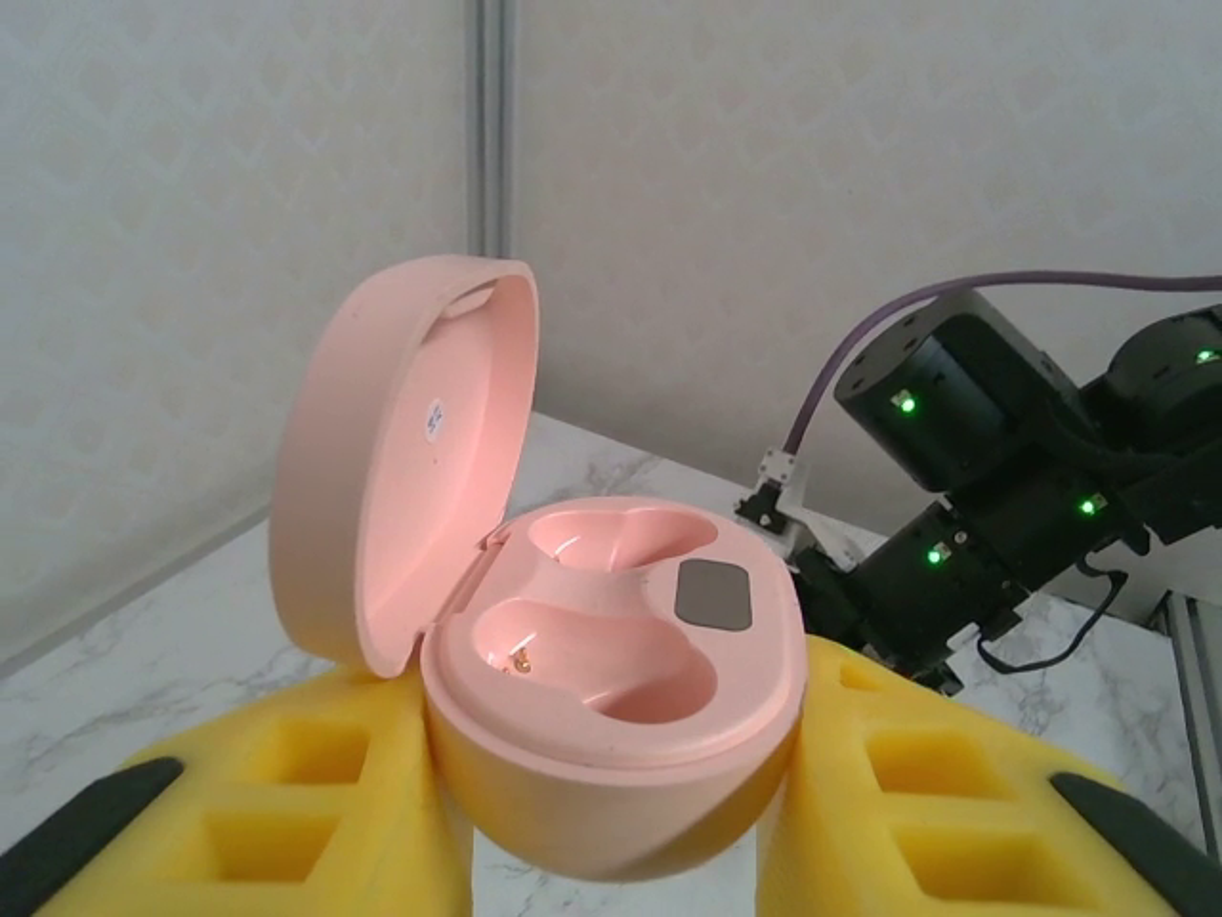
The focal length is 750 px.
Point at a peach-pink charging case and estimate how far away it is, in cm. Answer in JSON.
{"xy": [608, 640], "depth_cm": 8.6}
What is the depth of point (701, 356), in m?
0.788
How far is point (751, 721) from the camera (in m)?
0.071
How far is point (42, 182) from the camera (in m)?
0.431
